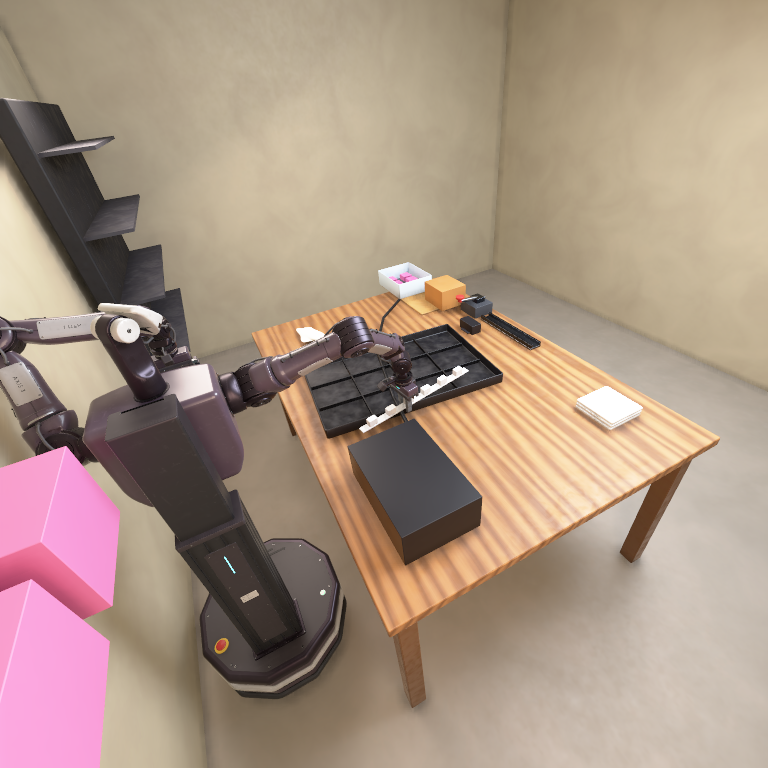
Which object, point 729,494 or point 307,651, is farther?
point 729,494

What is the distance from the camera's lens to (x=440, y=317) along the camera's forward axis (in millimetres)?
2102

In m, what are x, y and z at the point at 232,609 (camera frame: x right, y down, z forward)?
(-0.442, 0.658, 1.157)

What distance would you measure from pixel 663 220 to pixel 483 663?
2874 mm

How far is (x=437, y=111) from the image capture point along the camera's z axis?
332.9 cm

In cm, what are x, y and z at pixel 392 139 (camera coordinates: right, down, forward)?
(7.0, -202.6, 328.5)

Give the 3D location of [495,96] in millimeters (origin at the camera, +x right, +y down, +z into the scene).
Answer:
(979, -2524, 3480)

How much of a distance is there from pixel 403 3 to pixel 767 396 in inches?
141.58

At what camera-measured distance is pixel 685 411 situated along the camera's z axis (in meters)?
2.393

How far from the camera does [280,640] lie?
4.421 ft

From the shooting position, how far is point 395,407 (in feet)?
4.716

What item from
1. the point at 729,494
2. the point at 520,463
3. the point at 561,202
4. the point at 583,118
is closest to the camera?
the point at 520,463

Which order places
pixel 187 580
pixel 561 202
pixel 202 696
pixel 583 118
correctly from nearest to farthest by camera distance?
pixel 202 696
pixel 187 580
pixel 583 118
pixel 561 202

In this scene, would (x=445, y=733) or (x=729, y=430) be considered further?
(x=729, y=430)

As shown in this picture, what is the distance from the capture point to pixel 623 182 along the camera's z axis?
2817 millimetres

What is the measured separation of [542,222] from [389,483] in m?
3.354

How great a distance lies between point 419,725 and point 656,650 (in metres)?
0.902

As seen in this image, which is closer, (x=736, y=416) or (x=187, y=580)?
(x=187, y=580)

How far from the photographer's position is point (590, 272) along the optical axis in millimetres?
3312

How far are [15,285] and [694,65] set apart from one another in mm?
3420

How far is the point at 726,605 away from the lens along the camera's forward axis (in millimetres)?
1545

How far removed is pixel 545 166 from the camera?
335.8 cm

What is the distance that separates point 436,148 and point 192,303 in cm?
248.3
